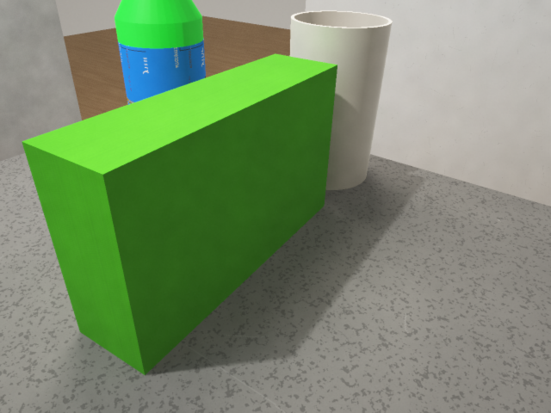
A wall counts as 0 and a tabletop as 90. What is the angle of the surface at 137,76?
0 degrees
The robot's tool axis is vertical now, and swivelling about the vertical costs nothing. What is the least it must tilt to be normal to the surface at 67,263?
90 degrees
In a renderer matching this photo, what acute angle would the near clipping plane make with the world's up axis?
32 degrees
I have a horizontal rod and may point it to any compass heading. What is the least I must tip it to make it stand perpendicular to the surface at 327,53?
1 degree
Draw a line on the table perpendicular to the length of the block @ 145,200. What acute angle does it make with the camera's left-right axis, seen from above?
32 degrees
